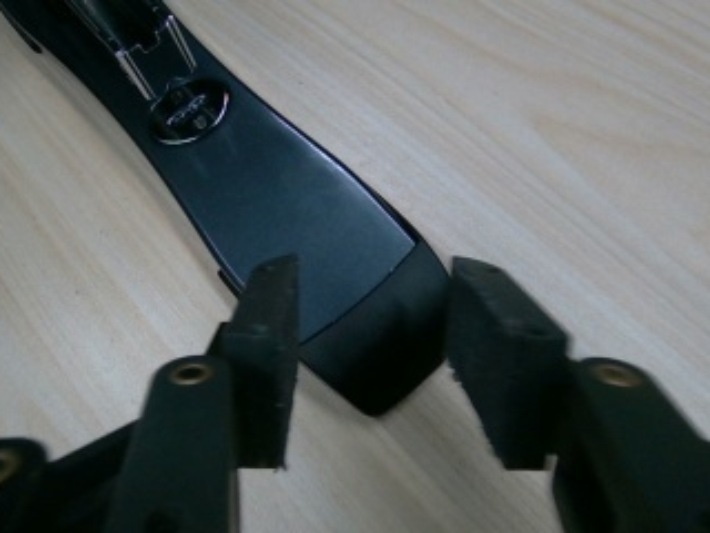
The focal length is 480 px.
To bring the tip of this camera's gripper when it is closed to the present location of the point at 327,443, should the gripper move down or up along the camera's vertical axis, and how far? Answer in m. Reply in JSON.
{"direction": "down", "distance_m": 0.041}

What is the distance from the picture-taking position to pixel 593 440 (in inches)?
2.43

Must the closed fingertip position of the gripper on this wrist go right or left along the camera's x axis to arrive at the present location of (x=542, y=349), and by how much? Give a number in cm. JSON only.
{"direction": "right", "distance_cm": 2.4}

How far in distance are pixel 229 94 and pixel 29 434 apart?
0.119 metres

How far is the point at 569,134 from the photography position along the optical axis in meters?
0.157

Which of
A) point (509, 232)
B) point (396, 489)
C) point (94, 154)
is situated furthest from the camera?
point (94, 154)

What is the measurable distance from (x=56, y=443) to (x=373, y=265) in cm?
10.5

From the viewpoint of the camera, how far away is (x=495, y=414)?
0.257 feet

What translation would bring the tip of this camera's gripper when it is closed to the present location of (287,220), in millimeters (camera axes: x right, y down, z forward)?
(-22, -19, 22)

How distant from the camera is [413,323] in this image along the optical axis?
4.95 inches

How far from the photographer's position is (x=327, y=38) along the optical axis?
0.585ft

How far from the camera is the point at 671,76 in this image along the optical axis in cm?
16.2

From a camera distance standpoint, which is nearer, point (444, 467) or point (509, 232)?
point (444, 467)

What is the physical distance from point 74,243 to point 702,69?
215mm

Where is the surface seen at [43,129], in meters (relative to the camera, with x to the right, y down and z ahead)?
(-0.117, -0.051, 0.174)

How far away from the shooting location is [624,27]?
17.0cm

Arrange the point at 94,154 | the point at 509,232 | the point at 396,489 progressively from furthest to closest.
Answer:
the point at 94,154, the point at 509,232, the point at 396,489

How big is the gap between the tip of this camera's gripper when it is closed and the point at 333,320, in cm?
1.6

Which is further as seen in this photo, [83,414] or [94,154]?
[94,154]

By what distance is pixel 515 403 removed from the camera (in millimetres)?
74

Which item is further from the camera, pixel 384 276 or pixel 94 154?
pixel 94 154

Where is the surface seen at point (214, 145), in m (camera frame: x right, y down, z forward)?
(-0.043, -0.037, 0.146)

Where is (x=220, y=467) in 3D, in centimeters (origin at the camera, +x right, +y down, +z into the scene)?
(-1.5, 2.2, 5.2)

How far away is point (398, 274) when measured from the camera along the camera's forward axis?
127 mm

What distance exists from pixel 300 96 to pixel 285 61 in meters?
0.018

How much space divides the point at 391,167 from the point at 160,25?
0.078m
